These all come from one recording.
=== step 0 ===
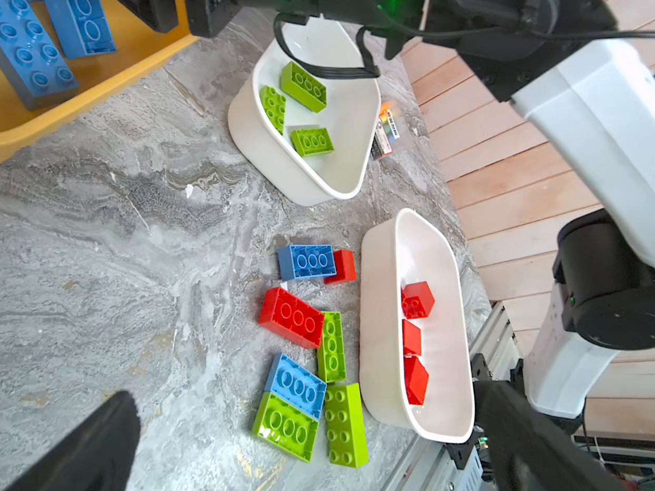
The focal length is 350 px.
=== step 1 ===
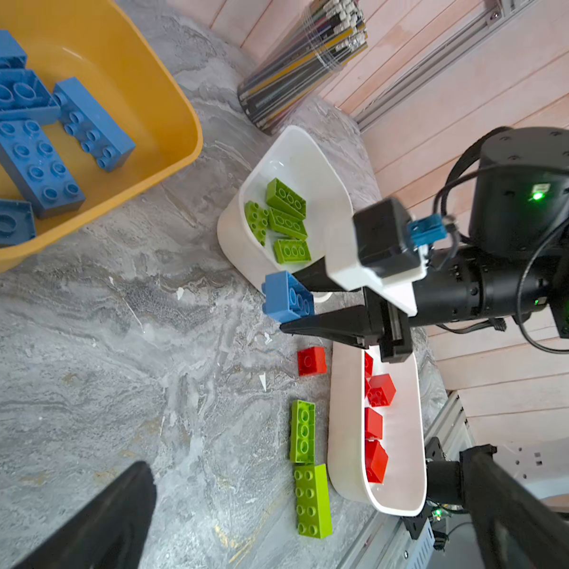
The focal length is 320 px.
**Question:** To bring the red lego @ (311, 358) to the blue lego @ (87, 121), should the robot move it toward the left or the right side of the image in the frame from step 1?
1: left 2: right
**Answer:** 1

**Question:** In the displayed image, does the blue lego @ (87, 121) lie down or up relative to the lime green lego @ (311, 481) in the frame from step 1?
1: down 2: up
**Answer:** 2

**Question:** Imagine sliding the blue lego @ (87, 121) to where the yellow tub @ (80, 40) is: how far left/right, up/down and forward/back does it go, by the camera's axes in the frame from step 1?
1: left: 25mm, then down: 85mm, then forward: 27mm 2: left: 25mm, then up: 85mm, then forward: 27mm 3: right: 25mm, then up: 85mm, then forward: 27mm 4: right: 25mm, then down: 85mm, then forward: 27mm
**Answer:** 2

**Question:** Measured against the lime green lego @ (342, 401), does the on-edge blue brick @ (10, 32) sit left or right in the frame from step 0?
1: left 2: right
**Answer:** 1

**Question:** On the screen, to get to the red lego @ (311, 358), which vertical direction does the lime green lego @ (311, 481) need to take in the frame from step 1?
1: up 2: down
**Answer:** 1

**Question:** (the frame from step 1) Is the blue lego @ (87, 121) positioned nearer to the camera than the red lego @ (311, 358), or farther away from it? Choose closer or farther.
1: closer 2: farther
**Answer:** 1

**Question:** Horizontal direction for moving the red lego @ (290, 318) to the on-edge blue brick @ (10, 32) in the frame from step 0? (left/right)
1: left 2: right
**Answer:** 1

